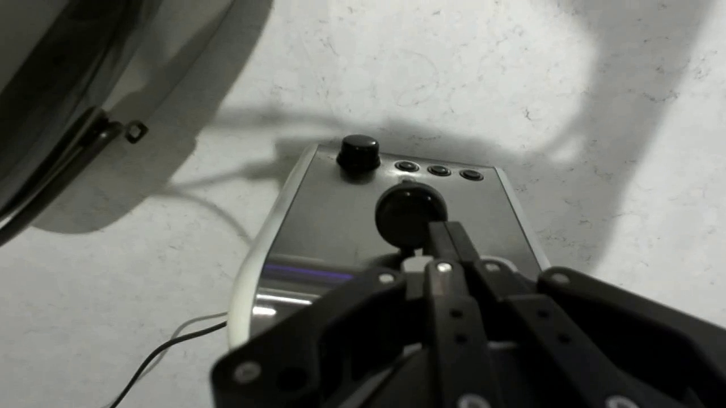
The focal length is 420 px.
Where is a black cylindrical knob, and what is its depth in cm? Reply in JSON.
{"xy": [359, 153], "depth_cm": 26.7}
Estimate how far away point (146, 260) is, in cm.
40.1
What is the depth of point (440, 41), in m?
0.286
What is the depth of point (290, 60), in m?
0.299
